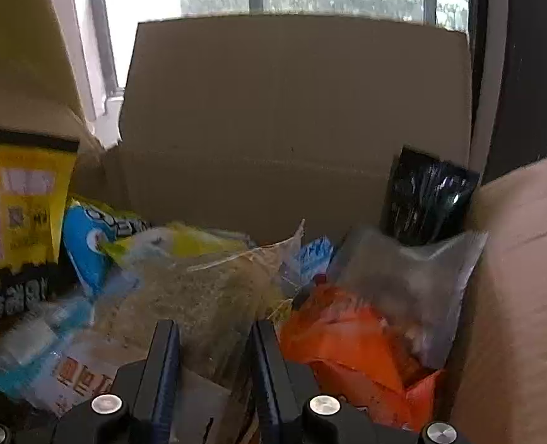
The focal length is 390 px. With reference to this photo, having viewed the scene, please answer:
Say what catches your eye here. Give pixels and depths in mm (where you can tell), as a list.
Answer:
- clear bread packet (194, 296)
- orange pack (358, 347): 136 mm

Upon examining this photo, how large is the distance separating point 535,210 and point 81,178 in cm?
29.6

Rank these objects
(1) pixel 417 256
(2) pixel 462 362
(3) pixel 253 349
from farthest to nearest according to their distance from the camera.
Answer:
(1) pixel 417 256 → (2) pixel 462 362 → (3) pixel 253 349

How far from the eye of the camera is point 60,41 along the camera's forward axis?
0.794 feet

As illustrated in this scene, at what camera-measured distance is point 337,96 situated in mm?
247

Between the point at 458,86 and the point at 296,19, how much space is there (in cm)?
12.2

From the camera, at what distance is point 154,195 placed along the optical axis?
29.3cm

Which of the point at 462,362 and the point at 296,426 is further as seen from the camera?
the point at 462,362

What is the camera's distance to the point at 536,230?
162 millimetres

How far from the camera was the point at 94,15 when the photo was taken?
1.441 m

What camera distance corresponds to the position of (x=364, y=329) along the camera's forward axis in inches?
5.83

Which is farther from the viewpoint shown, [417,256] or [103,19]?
[103,19]

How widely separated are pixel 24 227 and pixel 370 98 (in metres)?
0.230

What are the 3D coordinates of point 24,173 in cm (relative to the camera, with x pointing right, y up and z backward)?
(-14.5, 3.0, -19.5)

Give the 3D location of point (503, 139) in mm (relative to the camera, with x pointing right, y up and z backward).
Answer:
(177, 62, -254)

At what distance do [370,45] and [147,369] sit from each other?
240mm

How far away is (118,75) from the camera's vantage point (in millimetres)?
1640

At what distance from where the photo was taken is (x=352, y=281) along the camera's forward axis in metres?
0.214
